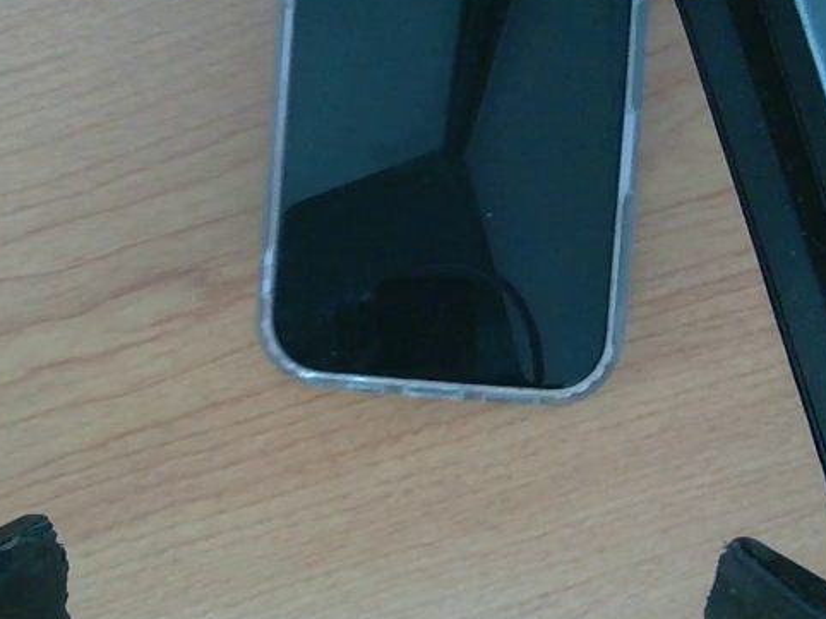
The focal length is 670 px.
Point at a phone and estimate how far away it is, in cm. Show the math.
Pixel: (461, 57)
Edges: (274, 139), (633, 164)
Size in the image = √((633 − 274)² + (164 − 139)²) = 360 px
Real size ≈ 7.4 cm
Distance from the camera = focal length × real size / size in the image = 670 × 7.4 / 360 = 13.8 cm
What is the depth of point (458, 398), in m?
0.14
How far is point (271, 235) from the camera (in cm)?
13.9
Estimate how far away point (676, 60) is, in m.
0.15
